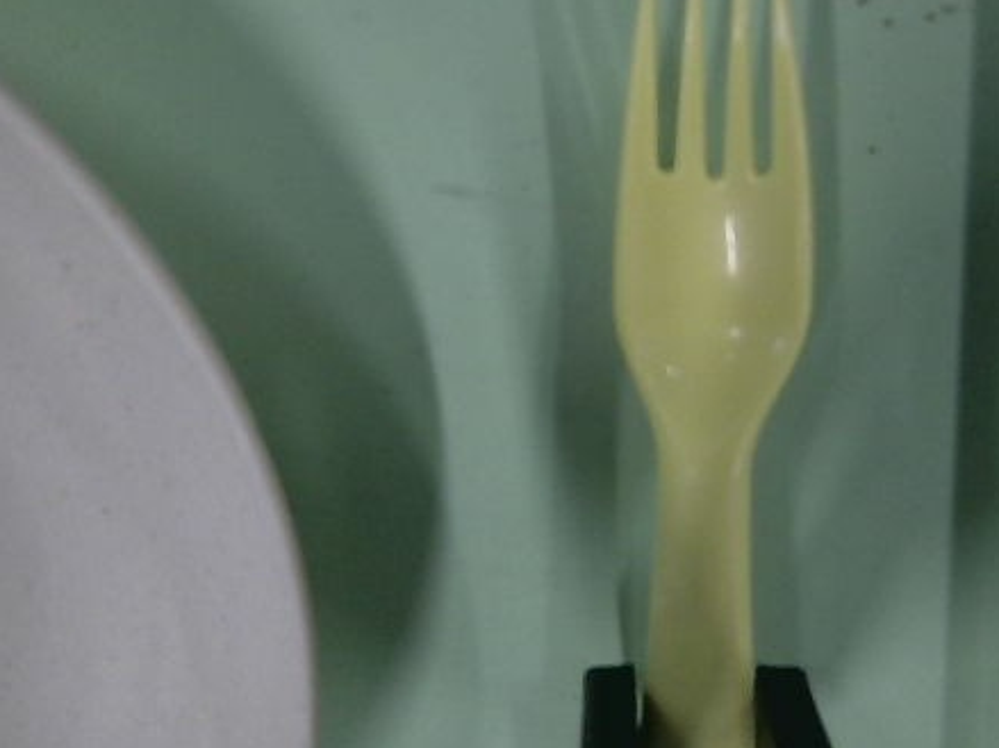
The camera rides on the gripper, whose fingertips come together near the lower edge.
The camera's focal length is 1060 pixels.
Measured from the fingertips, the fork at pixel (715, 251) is 3.0 inches away.
